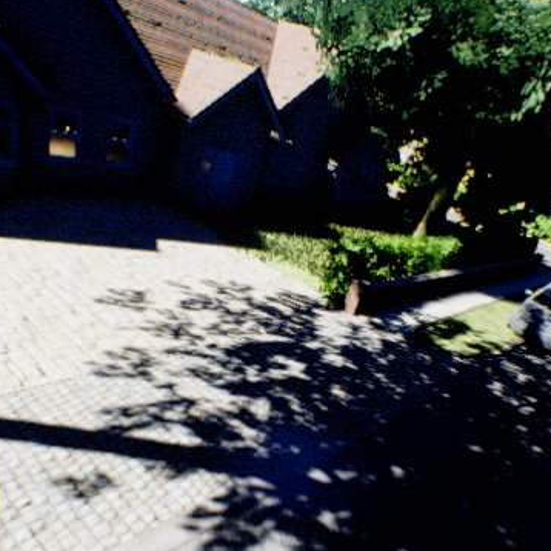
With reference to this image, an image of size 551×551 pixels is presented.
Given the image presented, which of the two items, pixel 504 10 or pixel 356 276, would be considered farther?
pixel 504 10

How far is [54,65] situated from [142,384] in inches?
461

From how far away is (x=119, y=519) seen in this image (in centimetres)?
542

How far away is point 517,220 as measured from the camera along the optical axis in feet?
90.8

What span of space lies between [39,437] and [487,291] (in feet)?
60.7

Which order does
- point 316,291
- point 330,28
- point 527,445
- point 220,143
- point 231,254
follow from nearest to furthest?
1. point 527,445
2. point 316,291
3. point 231,254
4. point 330,28
5. point 220,143

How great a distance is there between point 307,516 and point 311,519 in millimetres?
73

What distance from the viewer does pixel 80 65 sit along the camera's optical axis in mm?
16141

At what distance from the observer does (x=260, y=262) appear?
1597 centimetres

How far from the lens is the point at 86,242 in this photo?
44.0 feet

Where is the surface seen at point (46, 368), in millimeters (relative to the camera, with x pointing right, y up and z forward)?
(-3683, -1525, 7806)

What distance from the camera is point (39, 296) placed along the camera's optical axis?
9.96 metres

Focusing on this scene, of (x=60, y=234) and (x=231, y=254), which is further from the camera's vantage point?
(x=231, y=254)

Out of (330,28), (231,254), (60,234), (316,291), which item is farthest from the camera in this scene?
(330,28)

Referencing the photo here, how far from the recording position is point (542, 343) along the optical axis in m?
15.2

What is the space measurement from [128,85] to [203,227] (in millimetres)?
5121

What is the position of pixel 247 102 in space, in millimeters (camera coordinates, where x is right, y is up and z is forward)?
(-1089, 6410, 19933)

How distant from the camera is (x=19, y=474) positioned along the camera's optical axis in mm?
5620

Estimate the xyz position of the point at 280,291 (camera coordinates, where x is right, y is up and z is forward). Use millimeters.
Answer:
(145, -527, 14017)

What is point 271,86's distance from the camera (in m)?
23.7

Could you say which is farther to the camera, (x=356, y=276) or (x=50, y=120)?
(x=50, y=120)

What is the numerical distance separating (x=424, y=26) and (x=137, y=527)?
17.6 m

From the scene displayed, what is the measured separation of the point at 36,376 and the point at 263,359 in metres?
4.25
